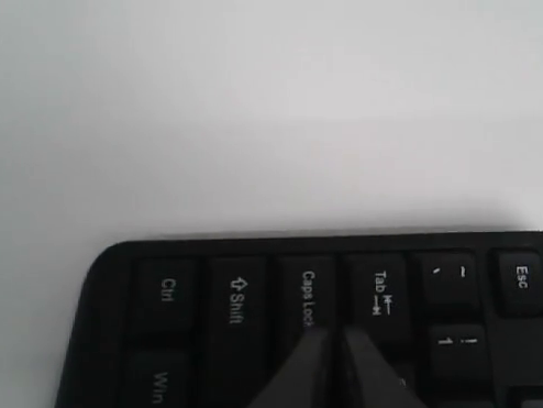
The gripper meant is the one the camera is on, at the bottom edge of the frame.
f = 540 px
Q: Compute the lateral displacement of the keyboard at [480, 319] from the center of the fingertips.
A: Right: 3.9 cm
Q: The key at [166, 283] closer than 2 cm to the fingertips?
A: No
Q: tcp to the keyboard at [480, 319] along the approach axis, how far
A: 2.5 cm
